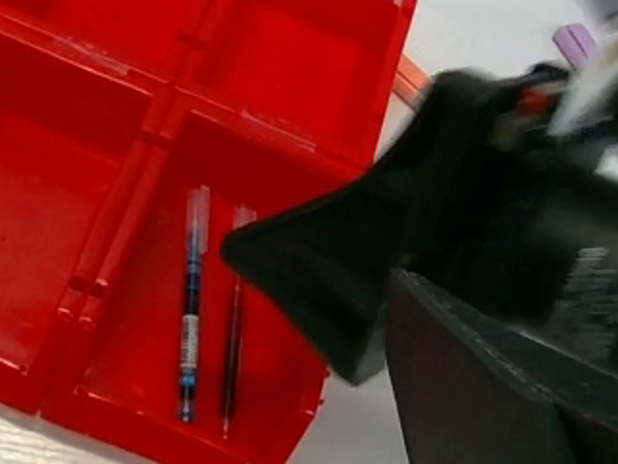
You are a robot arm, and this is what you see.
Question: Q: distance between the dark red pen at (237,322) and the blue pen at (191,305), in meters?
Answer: 0.029 m.

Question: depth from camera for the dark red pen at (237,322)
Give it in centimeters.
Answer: 44.0 cm.

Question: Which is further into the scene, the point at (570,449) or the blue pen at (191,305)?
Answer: The blue pen at (191,305).

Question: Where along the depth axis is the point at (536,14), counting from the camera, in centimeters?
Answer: 64.1 cm.

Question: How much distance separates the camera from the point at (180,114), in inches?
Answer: 15.8 in.

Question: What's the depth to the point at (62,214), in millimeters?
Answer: 434 mm.

